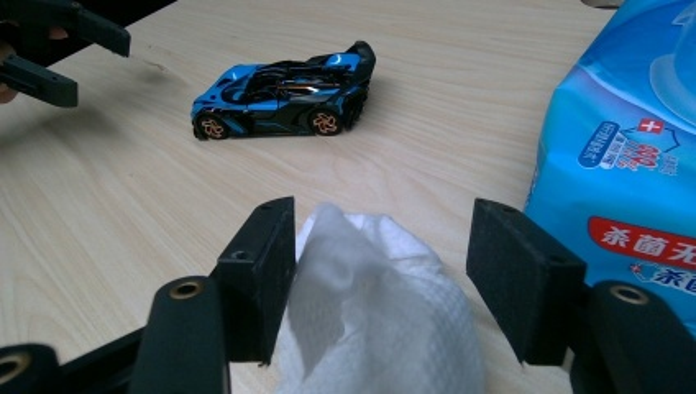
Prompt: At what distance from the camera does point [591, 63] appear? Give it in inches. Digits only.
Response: 6.3

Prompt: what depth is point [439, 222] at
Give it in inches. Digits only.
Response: 7.2

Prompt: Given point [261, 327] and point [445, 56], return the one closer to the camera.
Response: point [261, 327]

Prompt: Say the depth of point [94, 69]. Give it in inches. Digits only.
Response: 16.8

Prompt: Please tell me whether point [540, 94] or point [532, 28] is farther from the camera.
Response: point [532, 28]

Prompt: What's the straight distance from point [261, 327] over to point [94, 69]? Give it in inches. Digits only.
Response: 19.4

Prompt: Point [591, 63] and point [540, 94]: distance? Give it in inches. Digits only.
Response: 2.9

